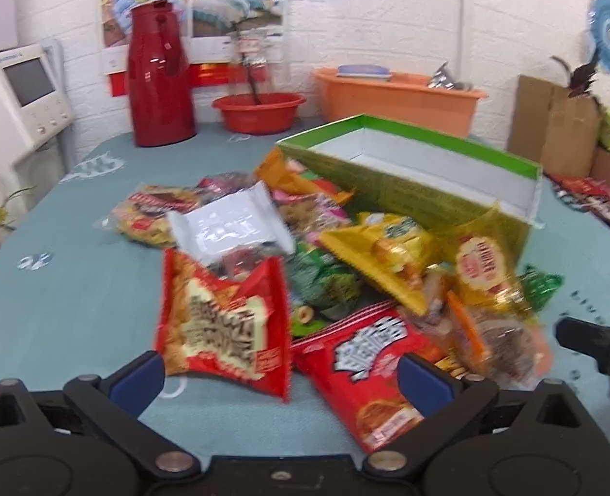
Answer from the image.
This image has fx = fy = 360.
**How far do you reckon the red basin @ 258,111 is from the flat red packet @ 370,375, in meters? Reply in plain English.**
In the real scene, the red basin @ 258,111 and the flat red packet @ 370,375 are separated by 0.55 meters, point to point.

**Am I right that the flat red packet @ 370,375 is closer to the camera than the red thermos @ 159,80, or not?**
yes

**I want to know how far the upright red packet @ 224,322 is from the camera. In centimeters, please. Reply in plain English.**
Relative to the camera, the upright red packet @ 224,322 sits at a depth of 19 centimeters.

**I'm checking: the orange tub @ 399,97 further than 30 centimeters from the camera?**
yes

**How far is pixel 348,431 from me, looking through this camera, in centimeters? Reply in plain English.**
The camera is separated from pixel 348,431 by 18 centimeters.

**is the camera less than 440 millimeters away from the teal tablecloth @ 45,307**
yes

